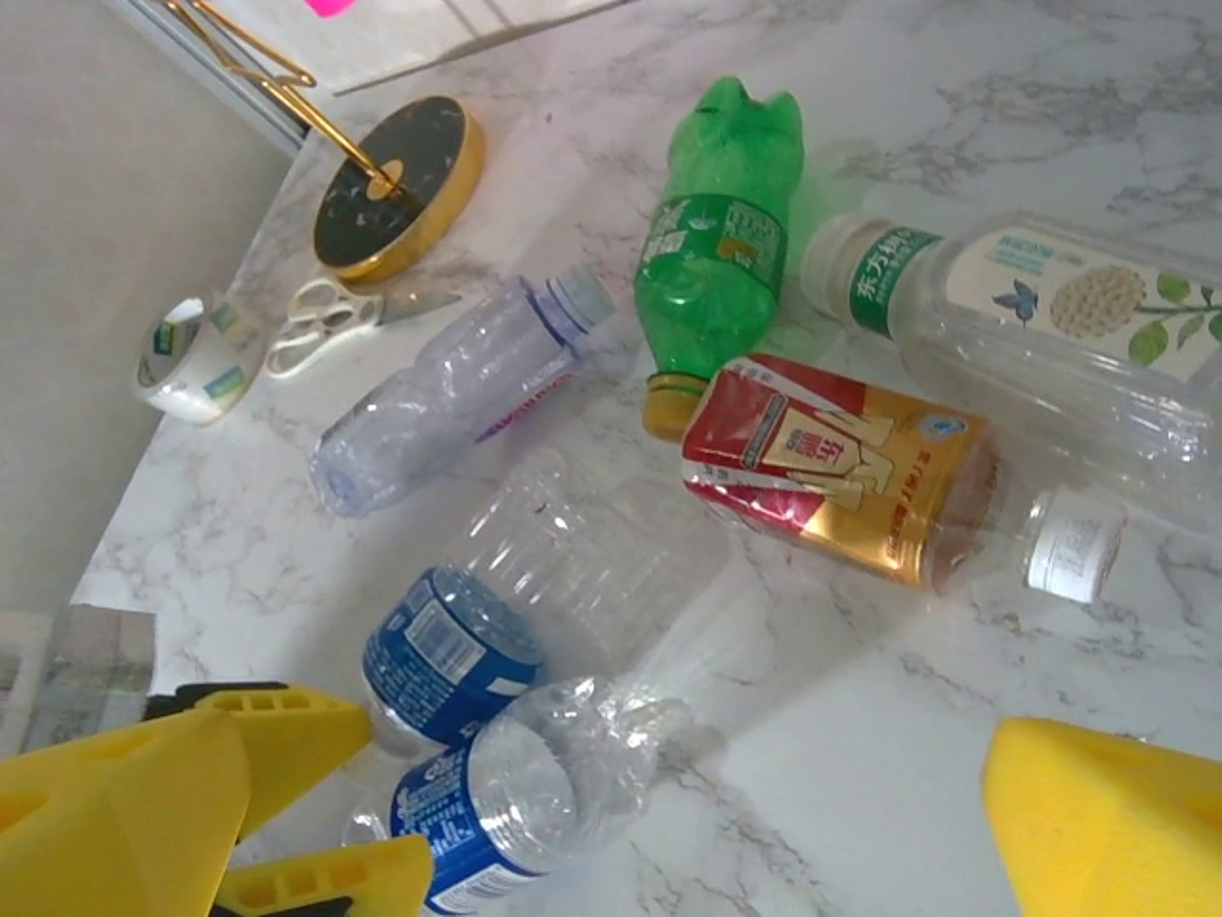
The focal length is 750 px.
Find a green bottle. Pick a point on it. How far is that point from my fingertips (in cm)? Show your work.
Where the fingertips would meet: pixel (615, 754), depth: about 9.3 cm
Green bottle: pixel (711, 272), depth: about 29.6 cm
Ahead = object depth - fingertip depth = 29.6 - 9.3 = 20.3 cm
Right of the fingertips: about 3.9 cm
Down from the fingertips: about -11.2 cm
Distance = sqrt(ahead^2 + right^2 + down^2) = sqrt(20.3^2 + 3.9^2 + (-11.2)^2) = 23.5 cm
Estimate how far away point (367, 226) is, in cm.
53.1
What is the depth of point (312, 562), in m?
0.446
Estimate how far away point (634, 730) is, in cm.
29.3
